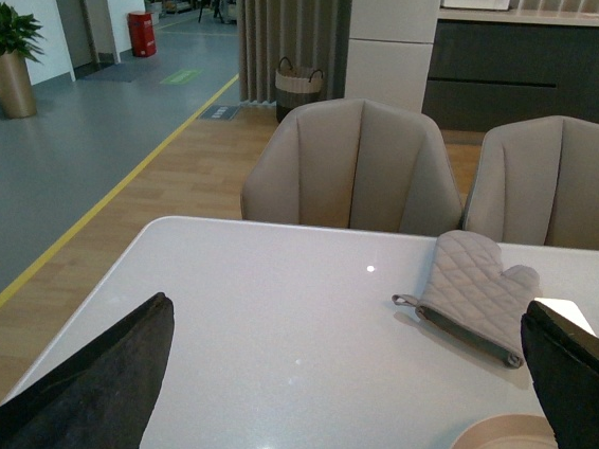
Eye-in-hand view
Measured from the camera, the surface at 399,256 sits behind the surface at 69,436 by 65.4 centimetres.
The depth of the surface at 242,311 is 60.1 centimetres.
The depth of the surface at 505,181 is 84.5 centimetres.
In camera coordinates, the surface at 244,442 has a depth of 43.2 centimetres.
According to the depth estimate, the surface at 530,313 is 9.7 centimetres from the camera.
